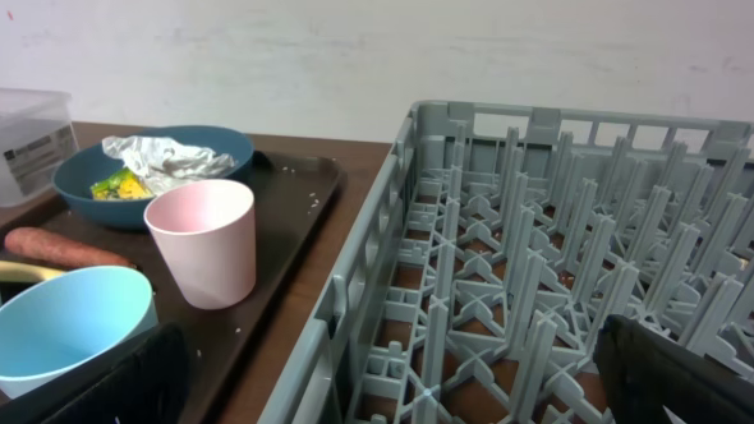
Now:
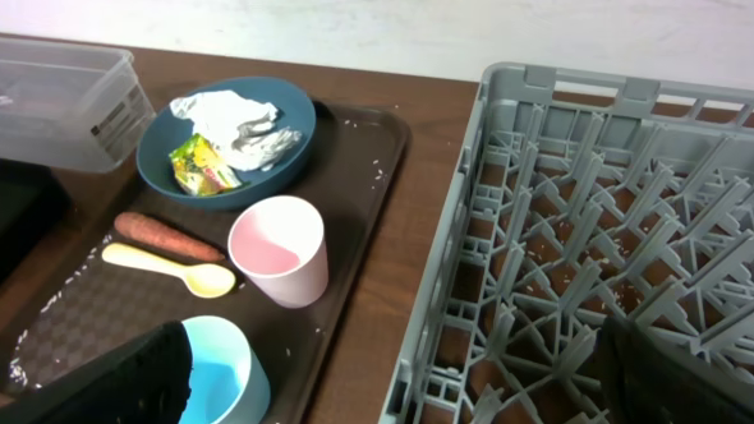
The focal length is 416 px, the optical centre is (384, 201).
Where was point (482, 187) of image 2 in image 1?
[417, 204]
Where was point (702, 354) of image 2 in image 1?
[650, 318]
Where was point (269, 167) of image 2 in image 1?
hidden
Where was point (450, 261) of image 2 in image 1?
[387, 235]
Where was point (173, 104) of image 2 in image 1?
[105, 141]
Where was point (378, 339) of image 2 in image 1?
hidden
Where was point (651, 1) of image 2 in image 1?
[541, 66]
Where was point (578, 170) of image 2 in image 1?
[505, 189]
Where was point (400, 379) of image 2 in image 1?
[332, 300]
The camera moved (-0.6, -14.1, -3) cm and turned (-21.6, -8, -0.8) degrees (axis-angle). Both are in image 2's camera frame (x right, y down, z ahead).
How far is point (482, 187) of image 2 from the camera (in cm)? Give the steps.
In image 1: (417, 204)
Lens distortion: small
With the camera's turn undone = (417, 204) rotated by (21.6, 8, 0.8) degrees = (483, 39)
Parallax in y = 39 - 187 = -148 px
Pixels from centre = 39 - 201 = -162 px
Depth = (focal length · move down - pixels from centre · move ahead) / parallax = (416 · (-14.1) - (-162) · (-3)) / (-148) = (-5865.6 - 486) / (-148) = -6351.6 / (-148) = 42.9 cm
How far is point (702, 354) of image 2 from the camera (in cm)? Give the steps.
In image 1: (650, 318)
Lens distortion: small
With the camera's turn undone = (650, 318) rotated by (21.6, 8, 0.8) degrees = (728, 166)
Parallax in y = 166 - 354 = -188 px
Pixels from centre = 166 - 201 = -35 px
Depth = (focal length · move down - pixels from centre · move ahead) / parallax = (416 · (-14.1) - (-35) · (-3)) / (-188) = (-5865.6 - 105) / (-188) = -5970.6 / (-188) = 31.8 cm
